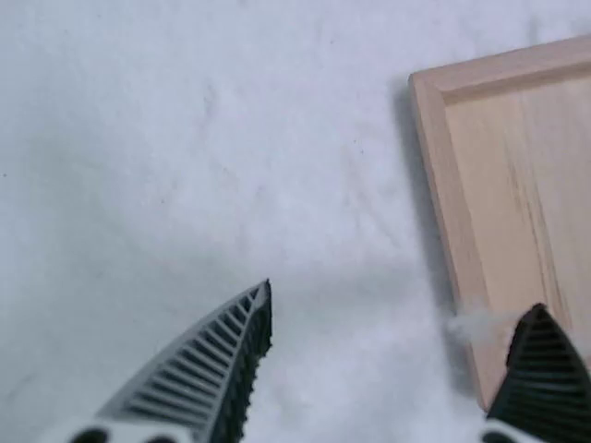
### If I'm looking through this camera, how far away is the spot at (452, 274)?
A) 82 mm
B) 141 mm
B

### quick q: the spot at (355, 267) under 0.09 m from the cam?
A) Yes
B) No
B

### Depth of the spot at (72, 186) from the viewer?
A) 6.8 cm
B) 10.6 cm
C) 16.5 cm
C

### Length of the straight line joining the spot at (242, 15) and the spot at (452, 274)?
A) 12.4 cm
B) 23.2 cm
A

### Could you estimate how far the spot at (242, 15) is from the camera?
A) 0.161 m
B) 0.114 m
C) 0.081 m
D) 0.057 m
A

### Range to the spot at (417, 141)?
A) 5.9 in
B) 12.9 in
A

